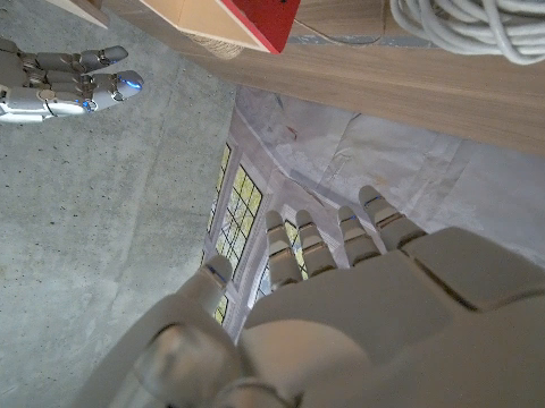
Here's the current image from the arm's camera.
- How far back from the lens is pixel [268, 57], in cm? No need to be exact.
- 51 cm
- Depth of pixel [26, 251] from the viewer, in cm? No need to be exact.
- 85 cm
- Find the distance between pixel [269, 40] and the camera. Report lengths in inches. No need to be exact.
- 6 in
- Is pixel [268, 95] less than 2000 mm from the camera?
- Yes
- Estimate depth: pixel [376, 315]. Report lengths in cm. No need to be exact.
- 6 cm
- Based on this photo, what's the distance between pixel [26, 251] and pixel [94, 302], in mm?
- 298 mm
